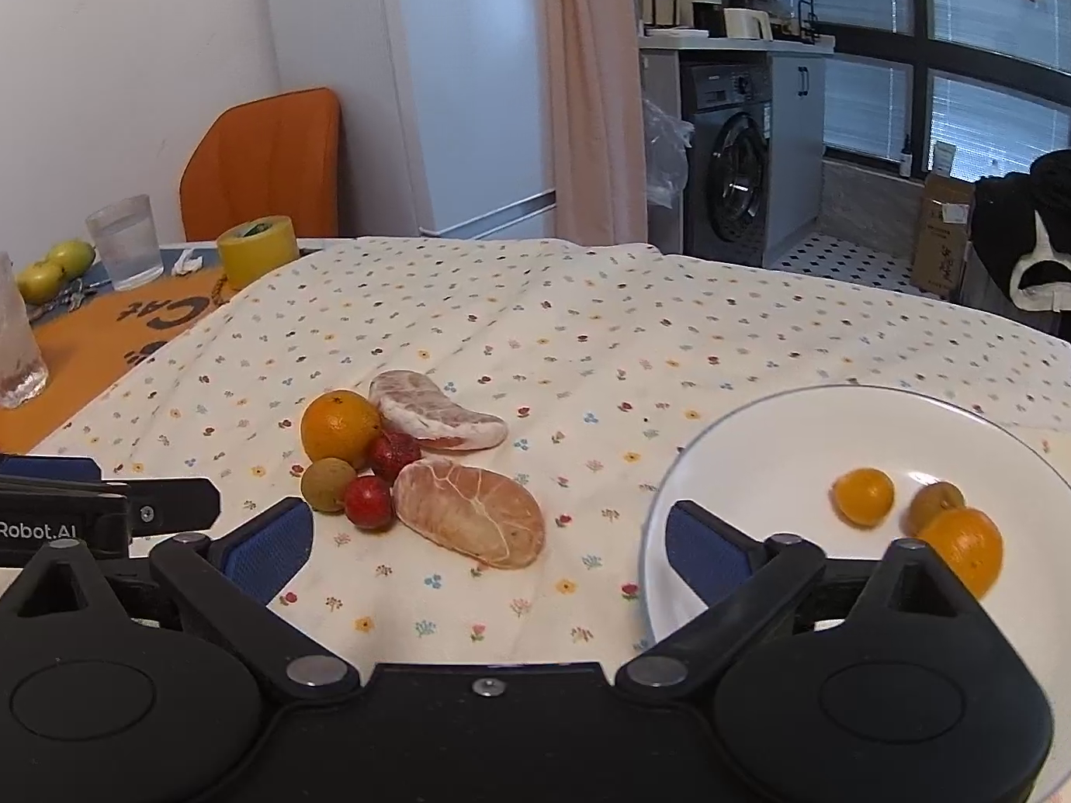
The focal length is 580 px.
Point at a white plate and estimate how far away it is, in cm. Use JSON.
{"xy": [763, 468], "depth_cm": 21.8}
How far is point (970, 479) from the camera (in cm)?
18.7
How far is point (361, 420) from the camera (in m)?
0.27
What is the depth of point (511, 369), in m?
0.35
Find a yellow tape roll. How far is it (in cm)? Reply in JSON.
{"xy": [258, 247], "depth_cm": 50.4}
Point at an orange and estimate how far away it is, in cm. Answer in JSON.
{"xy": [340, 422], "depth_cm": 27.0}
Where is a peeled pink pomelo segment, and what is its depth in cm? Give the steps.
Pixel: (469, 510)
Edges: (454, 549), (488, 470)
Size in the image = √((488 − 454)² + (549 − 470)²) = 86 px
Real size ≈ 3.6 cm
Depth = focal length × real size ÷ size in the image = 580 × 3.6 ÷ 86 = 24.3 cm
